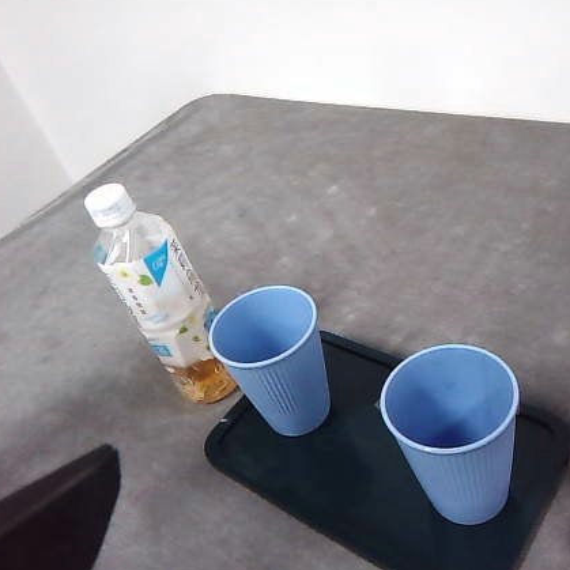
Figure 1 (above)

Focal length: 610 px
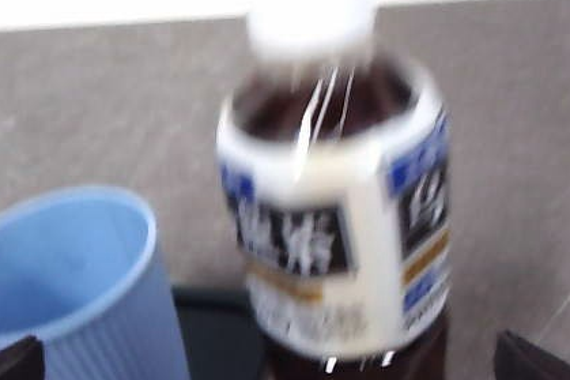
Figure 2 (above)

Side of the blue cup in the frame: left.
